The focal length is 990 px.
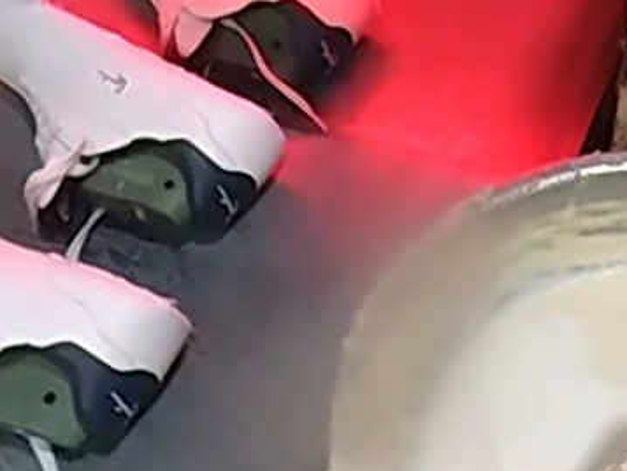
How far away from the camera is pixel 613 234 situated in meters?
0.576

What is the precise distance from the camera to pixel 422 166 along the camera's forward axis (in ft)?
2.400

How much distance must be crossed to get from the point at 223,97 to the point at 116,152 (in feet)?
0.268

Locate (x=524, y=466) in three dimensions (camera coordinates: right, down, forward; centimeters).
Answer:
(11.3, 12.4, 51.5)

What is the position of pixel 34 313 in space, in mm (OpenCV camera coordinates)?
(-158, 46, 606)

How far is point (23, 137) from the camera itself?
81.3 centimetres

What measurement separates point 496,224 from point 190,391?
231mm

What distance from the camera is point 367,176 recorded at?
2.431ft

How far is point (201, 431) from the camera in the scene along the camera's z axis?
0.627m

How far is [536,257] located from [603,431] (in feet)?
0.372

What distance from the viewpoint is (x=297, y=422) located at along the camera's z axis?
611mm

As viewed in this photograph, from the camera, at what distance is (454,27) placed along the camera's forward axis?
0.796 m

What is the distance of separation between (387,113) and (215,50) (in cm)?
14.4

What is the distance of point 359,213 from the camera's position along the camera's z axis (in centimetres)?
72.3

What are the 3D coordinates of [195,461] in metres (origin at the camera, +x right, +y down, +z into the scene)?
(-0.069, 0.137, 0.615)

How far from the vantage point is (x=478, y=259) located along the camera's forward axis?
1.810ft
